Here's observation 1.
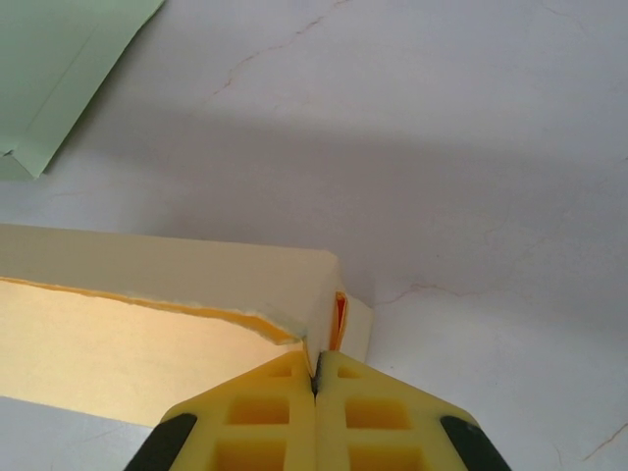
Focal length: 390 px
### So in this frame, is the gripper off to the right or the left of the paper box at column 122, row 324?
right

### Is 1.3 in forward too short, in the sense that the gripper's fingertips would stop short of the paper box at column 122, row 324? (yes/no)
no

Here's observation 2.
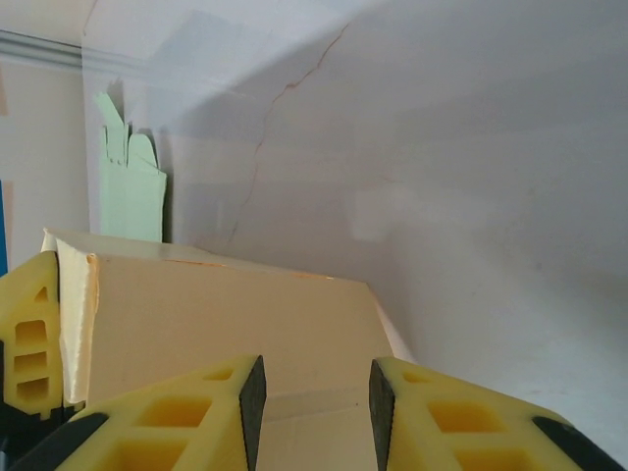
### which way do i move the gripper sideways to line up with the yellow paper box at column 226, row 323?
left

